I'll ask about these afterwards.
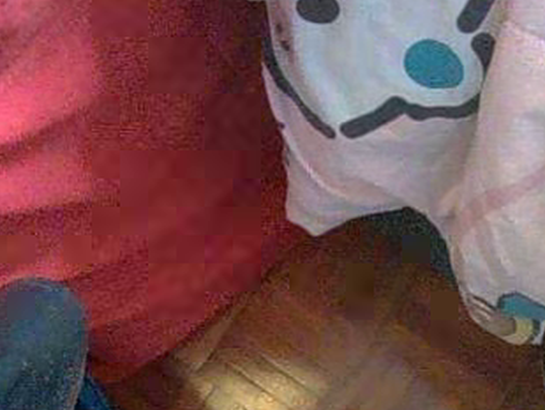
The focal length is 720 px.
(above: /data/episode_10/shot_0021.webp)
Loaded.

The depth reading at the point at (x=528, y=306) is 16.0 inches.
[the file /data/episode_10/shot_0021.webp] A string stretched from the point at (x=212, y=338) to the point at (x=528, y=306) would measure 14.2 inches.
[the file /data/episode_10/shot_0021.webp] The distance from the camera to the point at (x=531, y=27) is 11.6 inches.
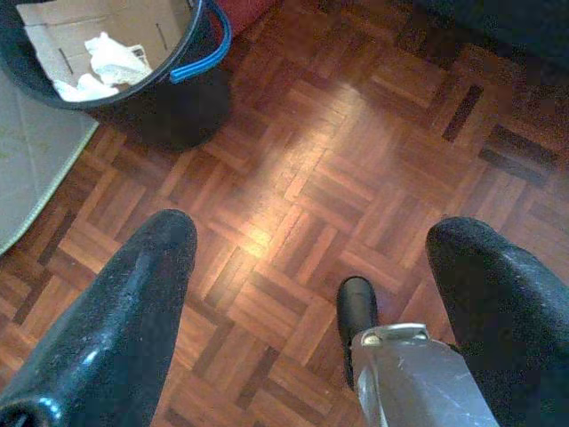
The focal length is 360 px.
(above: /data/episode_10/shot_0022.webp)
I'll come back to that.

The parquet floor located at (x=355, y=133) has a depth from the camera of 27.8 inches.
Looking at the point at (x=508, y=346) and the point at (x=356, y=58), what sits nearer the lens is the point at (x=508, y=346).
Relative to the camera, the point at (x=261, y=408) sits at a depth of 25.6 inches.
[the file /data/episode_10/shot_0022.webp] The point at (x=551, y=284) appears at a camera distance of 2.6 inches.
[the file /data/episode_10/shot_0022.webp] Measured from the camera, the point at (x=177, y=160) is 29.0 inches away.
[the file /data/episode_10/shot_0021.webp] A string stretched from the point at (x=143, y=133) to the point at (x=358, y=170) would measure 5.1 inches.
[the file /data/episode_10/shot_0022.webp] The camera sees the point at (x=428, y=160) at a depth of 26.9 inches.
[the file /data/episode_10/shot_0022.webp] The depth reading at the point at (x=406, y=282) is 25.8 inches.
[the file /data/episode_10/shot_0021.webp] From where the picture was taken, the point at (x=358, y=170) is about 16.7 inches away.
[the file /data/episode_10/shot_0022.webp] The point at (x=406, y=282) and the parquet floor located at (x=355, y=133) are 11.7 inches apart.
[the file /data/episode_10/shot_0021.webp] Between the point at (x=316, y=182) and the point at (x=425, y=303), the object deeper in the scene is the point at (x=425, y=303).
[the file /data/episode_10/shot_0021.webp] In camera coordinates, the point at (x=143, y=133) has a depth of 17.2 inches.
